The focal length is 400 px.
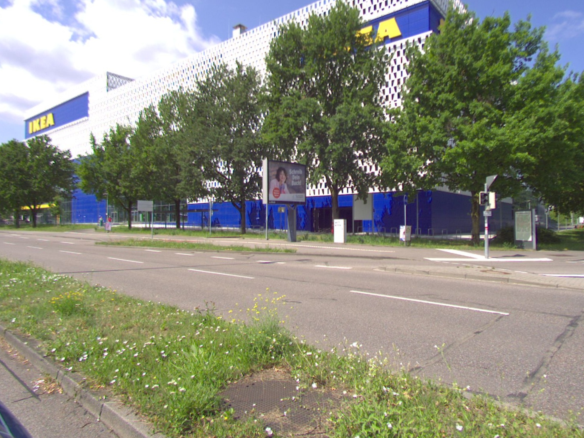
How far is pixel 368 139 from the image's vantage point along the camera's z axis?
27.5m

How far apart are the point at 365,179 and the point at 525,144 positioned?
37.6 feet

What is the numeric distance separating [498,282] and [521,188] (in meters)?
17.6

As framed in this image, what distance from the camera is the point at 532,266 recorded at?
1540 centimetres

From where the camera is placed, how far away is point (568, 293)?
25.6ft

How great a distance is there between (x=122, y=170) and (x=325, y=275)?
40.6 meters

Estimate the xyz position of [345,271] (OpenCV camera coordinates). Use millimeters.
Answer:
(1633, 1561, 12113)

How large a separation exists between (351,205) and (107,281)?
127ft

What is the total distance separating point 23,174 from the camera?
6525 cm

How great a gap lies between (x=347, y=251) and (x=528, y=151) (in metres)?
11.8

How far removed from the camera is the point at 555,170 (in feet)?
78.3

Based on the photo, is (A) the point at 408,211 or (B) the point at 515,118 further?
(A) the point at 408,211

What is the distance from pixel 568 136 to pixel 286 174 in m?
18.0

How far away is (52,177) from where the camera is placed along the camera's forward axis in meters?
66.8

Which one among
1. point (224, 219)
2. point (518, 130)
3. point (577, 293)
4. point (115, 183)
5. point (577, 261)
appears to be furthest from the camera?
point (224, 219)

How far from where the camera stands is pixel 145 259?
1790cm

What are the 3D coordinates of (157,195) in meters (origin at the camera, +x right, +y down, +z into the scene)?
(-15.46, -2.70, 46.65)

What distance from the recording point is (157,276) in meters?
11.2

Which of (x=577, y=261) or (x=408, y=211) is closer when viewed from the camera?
(x=577, y=261)

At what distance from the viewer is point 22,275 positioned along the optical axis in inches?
372

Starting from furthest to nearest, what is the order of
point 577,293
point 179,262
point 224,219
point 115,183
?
point 224,219
point 115,183
point 179,262
point 577,293

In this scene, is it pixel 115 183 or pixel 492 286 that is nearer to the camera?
pixel 492 286

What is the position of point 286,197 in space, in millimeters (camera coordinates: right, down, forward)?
(-323, -1415, 27052)
